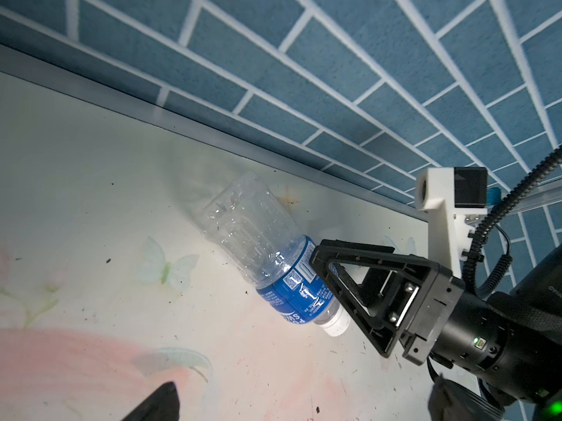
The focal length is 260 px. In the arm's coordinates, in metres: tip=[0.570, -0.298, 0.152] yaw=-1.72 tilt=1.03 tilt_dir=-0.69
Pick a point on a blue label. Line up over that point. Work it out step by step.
Blue label: pixel (299, 295)
Going straight down, the gripper lands at: (178, 370)
Gap right in the image: about 0.060 m
Gap up in the image: about 0.049 m
Image right, in the arm's axes = (cos(yaw), sin(yaw)) = (cos(-1.72), sin(-1.72)) = (-0.149, -0.989)
Image up, in the arm's axes = (-sin(yaw), cos(yaw)) = (0.989, -0.149)
Move = gap right * image right + gap up * image up = 0.060 * (-0.149, -0.989) + 0.049 * (0.989, -0.149) = (0.040, -0.067) m
Target = tip + move = (0.570, -0.298) + (0.040, -0.067) = (0.610, -0.365) m
Length of the move = sqrt(0.040^2 + (-0.067)^2) = 0.078 m
Lined up before the move (within 0.02 m)? 0.078 >= 0.02, so no
